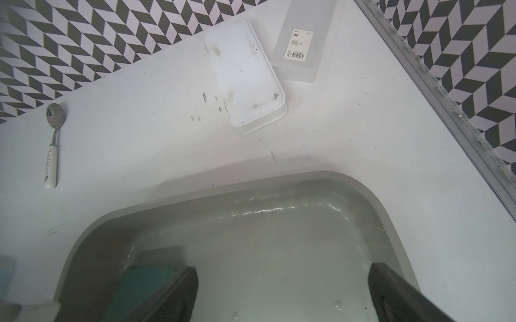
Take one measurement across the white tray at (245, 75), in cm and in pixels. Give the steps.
True size ≈ 8.7 cm
Edges: (217, 86), (269, 65)
Apparent size = sqrt((269 - 217)^2 + (86 - 65)^2) = 56 px
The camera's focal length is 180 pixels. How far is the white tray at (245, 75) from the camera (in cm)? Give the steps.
Depth = focal length * true size / apparent size = 180 * 8.7 / 56 = 28.0 cm
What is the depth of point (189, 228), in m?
0.247
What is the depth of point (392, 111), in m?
0.250
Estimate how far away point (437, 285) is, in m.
0.185
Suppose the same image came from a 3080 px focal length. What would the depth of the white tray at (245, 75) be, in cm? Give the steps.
Depth = focal length * true size / apparent size = 3080 * 8.7 / 56 = 478.5 cm
